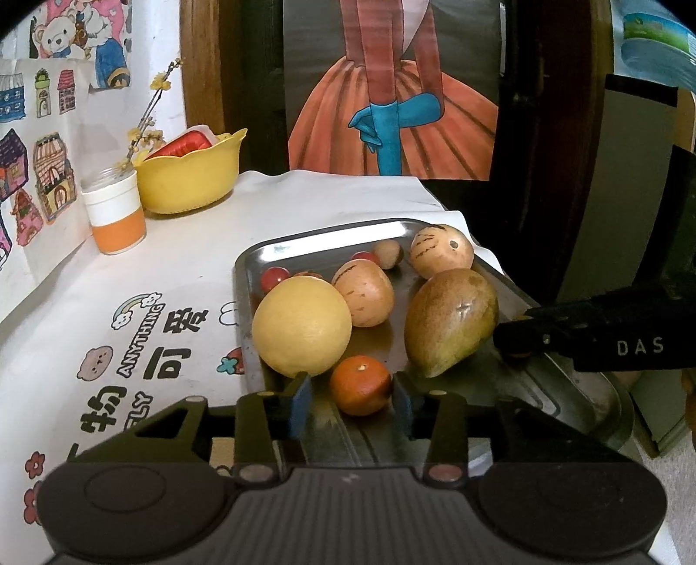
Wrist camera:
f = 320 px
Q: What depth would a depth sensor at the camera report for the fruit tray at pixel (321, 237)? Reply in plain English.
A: Along the camera's viewing axis, the fruit tray at pixel (321, 237) is 0.319 meters out.
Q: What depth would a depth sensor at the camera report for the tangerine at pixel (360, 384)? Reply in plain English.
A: Along the camera's viewing axis, the tangerine at pixel (360, 384) is 0.157 meters out.
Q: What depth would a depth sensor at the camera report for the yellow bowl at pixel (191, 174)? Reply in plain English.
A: Along the camera's viewing axis, the yellow bowl at pixel (191, 174) is 0.375 meters out.
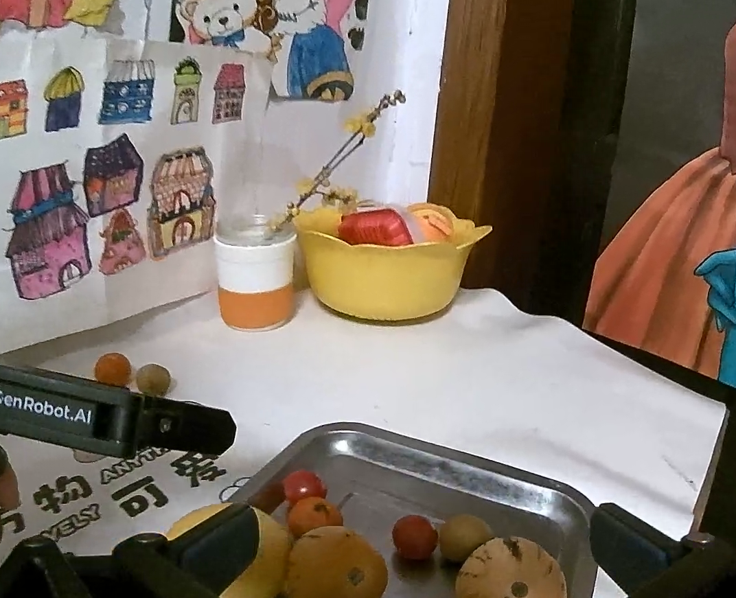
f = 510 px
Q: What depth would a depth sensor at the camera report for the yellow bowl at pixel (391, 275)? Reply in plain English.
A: Along the camera's viewing axis, the yellow bowl at pixel (391, 275) is 0.496 meters out.
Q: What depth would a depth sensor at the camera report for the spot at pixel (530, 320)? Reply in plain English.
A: Along the camera's viewing axis, the spot at pixel (530, 320) is 0.576 meters out.
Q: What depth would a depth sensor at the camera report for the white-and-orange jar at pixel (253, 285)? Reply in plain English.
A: Along the camera's viewing axis, the white-and-orange jar at pixel (253, 285) is 0.492 meters out.
